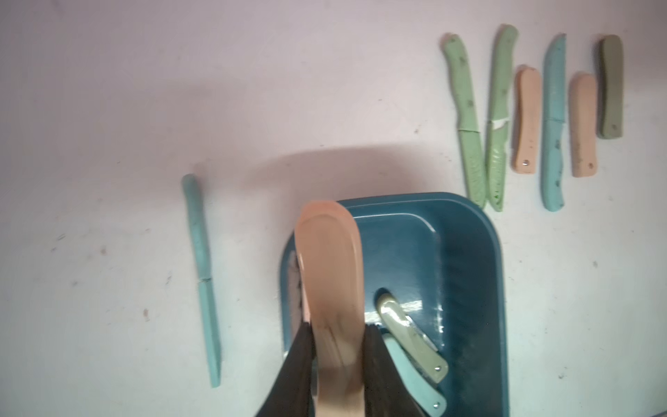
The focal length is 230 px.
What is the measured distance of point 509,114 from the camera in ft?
0.779

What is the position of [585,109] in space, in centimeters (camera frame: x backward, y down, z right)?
(-24.2, -9.3, 26.0)

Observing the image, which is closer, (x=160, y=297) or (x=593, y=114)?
(x=160, y=297)

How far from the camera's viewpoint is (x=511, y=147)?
0.784 ft

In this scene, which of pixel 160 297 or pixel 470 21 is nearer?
pixel 160 297

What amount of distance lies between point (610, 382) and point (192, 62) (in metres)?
0.533

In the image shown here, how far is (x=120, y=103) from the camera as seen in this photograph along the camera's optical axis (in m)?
0.198

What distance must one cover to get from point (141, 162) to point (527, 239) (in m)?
0.379

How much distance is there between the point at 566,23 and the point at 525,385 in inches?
14.18

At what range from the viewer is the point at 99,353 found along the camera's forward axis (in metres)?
0.203

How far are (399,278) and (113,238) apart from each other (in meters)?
0.258

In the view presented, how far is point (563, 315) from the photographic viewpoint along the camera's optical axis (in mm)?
252

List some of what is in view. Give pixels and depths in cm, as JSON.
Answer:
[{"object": "teal sheathed knife", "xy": [203, 278], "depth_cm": 21.0}, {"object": "storage box", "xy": [463, 253], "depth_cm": 19.8}, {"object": "pink fruit knife", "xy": [329, 275], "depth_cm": 8.3}]

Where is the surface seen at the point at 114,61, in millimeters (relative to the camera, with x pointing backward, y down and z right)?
(-197, -114, -187)

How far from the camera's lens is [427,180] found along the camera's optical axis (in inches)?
9.07

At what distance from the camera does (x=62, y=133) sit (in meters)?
0.194

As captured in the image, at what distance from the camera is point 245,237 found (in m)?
0.214

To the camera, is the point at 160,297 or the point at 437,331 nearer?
the point at 160,297
